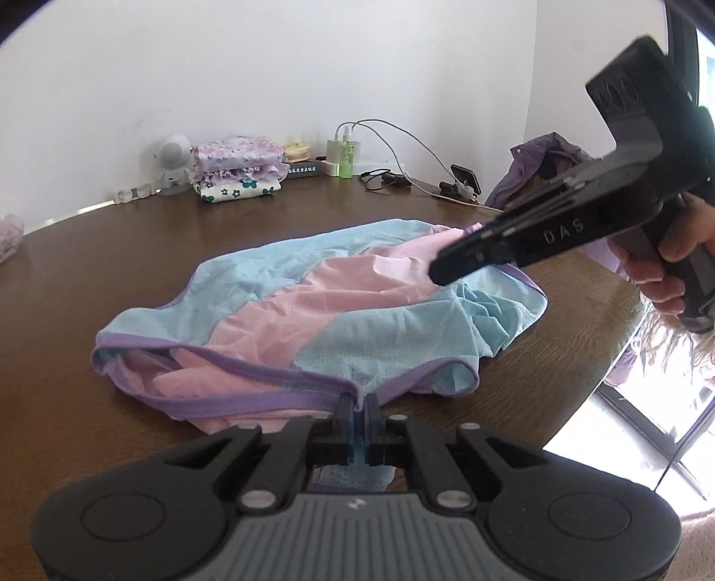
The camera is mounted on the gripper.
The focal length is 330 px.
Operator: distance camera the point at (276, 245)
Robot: 34.6 cm
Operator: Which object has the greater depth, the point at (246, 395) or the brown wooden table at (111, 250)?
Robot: The brown wooden table at (111, 250)
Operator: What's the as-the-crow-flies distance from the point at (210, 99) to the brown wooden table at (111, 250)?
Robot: 46.2 cm
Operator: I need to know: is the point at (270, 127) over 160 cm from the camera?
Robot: No
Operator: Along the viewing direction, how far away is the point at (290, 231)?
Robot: 41.2 cm
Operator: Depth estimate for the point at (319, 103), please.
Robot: 70.8 cm
